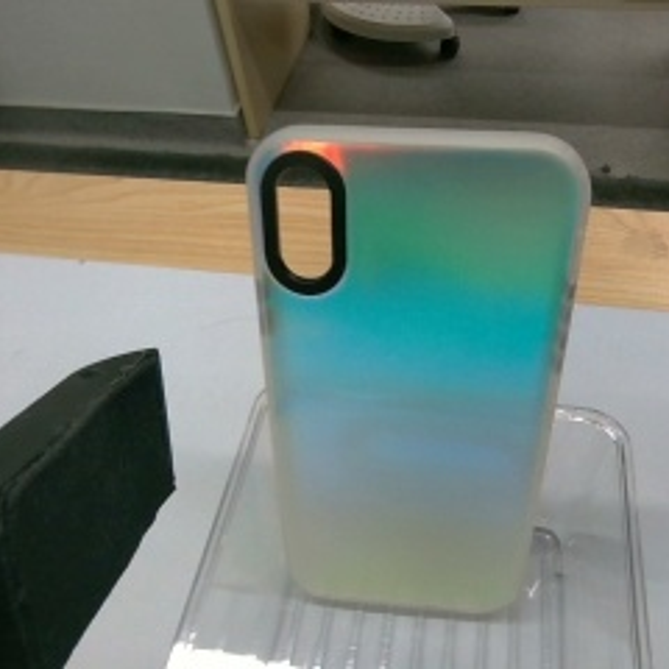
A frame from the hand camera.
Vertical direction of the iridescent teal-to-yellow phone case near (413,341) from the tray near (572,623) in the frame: up
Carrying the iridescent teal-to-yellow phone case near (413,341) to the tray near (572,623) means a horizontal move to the right in the frame.
